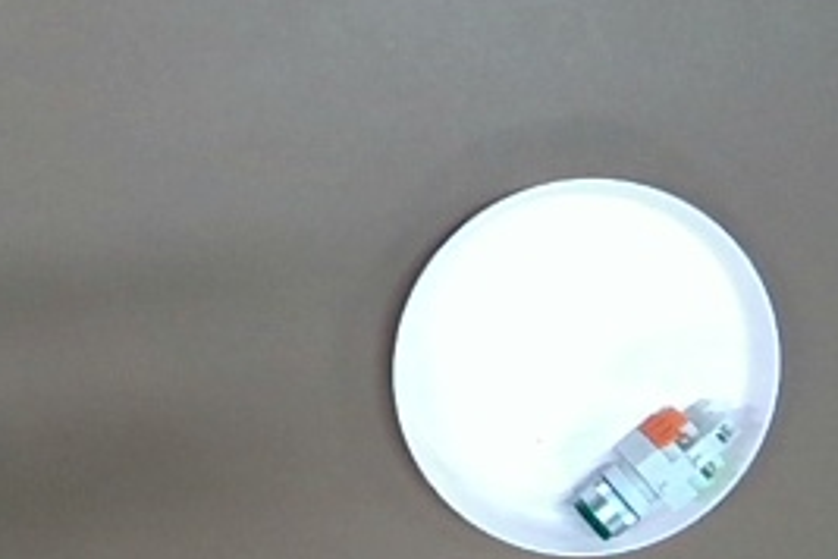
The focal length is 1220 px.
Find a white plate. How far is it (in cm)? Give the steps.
Location: (588, 306)
Edge pixels: (393, 367), (779, 367)
Span in pixels = 779 − 393 = 386 px
Real span ≈ 18.6 cm
Depth = focal length × real span / span in pixels = 1220 × 18.6 / 386 = 58.8 cm
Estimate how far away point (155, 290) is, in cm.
59.9
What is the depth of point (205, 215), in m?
0.594
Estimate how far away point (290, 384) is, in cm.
60.4
